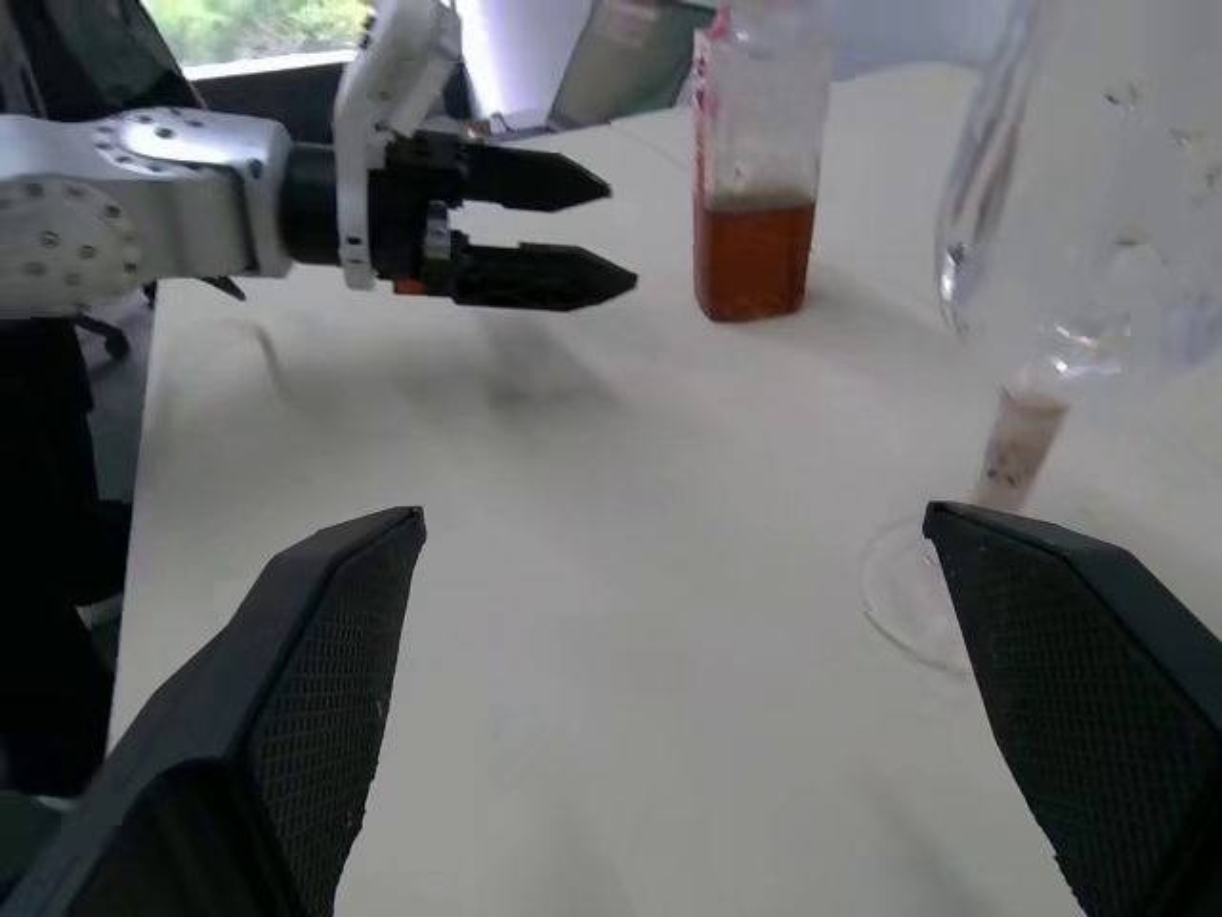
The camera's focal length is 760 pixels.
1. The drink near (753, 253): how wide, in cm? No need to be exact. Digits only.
6
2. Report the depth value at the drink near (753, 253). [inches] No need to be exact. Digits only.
15
